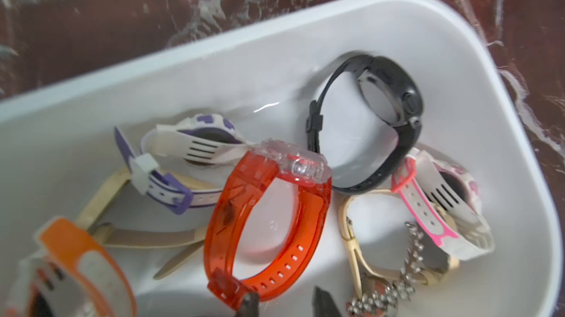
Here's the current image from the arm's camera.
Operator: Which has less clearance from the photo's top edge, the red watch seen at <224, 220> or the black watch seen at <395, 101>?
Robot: the black watch
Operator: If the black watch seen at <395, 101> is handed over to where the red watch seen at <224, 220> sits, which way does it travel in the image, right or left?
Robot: left
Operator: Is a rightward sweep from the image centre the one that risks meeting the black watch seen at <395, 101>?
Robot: yes
